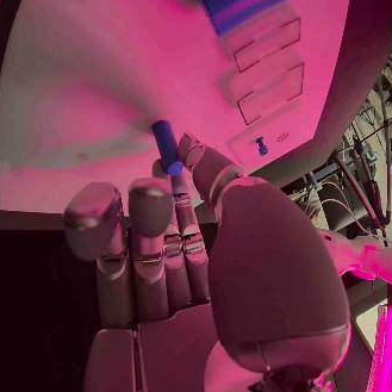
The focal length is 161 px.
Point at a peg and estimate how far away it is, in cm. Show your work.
Position in the image: (166, 145)
Edges: (159, 120), (176, 174)
Size in pixels = √((176 - 159)² + (174 - 120)²) = 57 px
Real size ≈ 4.7 cm
Distance from the camera = focal length × real size / size in pixels = 161 × 4.7 / 57 = 13.3 cm
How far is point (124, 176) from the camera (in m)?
0.174
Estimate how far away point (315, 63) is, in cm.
12.7
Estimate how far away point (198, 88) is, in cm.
12.1
